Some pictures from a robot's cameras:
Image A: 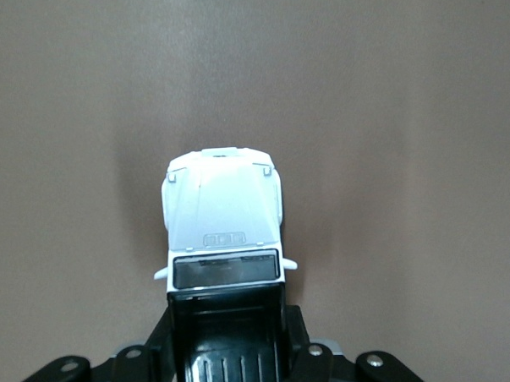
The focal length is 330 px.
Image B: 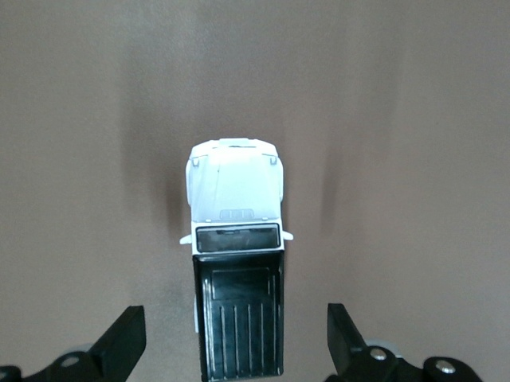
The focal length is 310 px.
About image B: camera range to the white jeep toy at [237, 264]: 14.6 centimetres
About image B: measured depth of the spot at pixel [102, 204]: 18.0 centimetres
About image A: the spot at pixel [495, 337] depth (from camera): 17.7 centimetres
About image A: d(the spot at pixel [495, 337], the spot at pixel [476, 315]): 1.8 centimetres
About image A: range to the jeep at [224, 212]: 13.2 centimetres
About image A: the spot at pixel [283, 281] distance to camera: 12.4 centimetres
